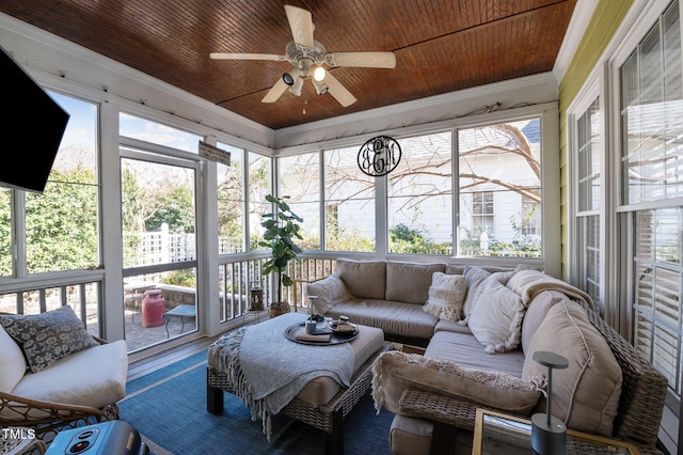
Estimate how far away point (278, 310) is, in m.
3.984
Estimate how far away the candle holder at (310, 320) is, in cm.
229.5
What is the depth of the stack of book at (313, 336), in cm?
216.9
